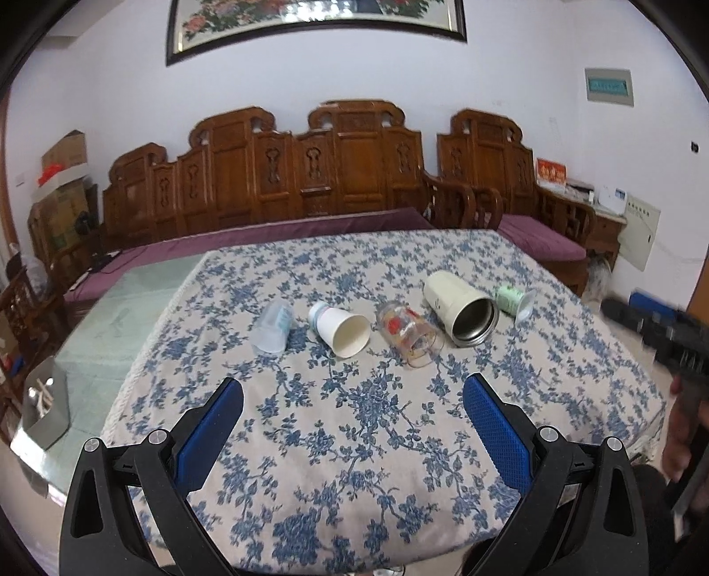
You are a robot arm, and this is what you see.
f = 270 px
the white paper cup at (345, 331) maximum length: 97 mm
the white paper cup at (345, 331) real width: 57 mm
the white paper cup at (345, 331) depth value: 393 mm
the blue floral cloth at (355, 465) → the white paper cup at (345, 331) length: 190 mm
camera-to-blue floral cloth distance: 265 mm
